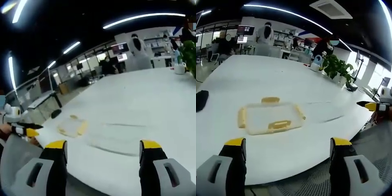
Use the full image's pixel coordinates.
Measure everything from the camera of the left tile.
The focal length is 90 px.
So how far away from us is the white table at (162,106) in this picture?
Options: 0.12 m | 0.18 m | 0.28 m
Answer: 0.28 m
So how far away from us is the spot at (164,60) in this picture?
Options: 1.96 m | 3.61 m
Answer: 1.96 m
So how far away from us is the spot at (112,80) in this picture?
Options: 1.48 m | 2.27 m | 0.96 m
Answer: 0.96 m
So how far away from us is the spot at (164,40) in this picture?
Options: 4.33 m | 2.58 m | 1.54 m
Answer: 2.58 m
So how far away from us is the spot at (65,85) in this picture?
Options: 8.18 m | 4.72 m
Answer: 4.72 m
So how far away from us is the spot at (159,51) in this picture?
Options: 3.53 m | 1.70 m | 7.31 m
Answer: 3.53 m
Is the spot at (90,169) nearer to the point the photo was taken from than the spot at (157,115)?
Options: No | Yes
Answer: Yes
